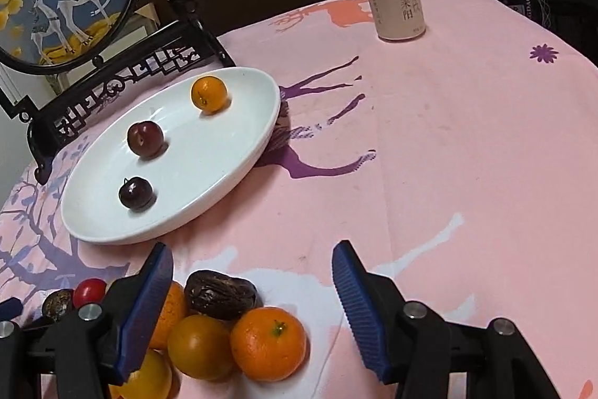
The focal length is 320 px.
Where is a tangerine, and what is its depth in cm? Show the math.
Position in the image: (207, 91)
Endpoints: (205, 76), (213, 113)
Size in pixels = sqrt((213 - 205)**2 + (113 - 76)**2) = 38 px
Physical size ~ 4.2 cm
Depth = focal length * physical size / size in pixels = 320 * 4.2 / 38 = 35.4 cm
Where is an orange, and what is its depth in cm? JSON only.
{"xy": [269, 340], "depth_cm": 13.3}
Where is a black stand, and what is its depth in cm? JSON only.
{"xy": [184, 44], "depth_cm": 50.3}
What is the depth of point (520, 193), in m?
0.15
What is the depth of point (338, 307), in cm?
15.9
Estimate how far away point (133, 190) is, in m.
0.27
